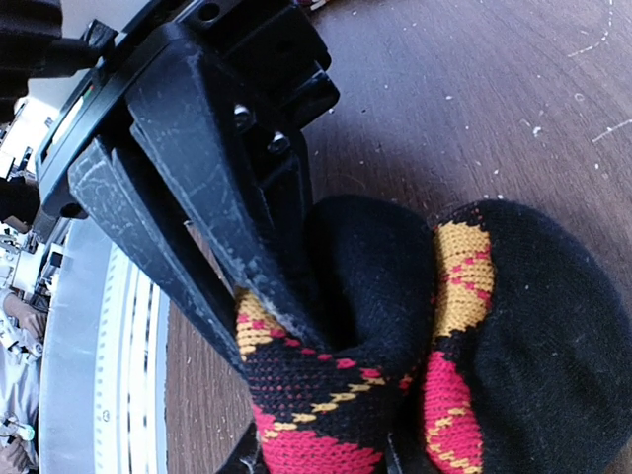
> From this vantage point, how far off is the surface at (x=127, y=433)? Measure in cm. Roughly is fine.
18 cm
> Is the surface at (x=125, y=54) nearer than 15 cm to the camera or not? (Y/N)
Y
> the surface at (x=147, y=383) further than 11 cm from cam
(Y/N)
Y
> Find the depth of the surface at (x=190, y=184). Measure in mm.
66 mm
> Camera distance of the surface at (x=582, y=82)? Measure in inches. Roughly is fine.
3 in
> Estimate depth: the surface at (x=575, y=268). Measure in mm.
66 mm
